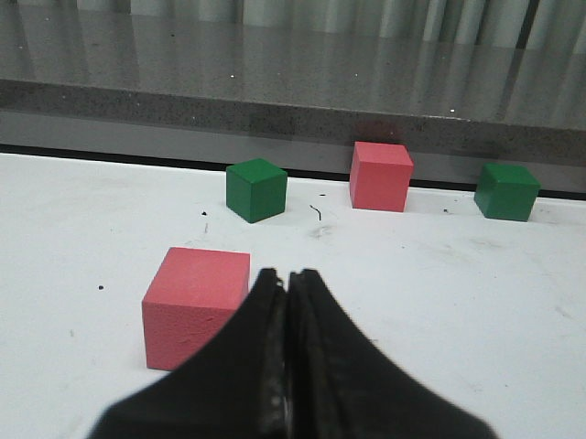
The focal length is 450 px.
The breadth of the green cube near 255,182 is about 0.065 m.
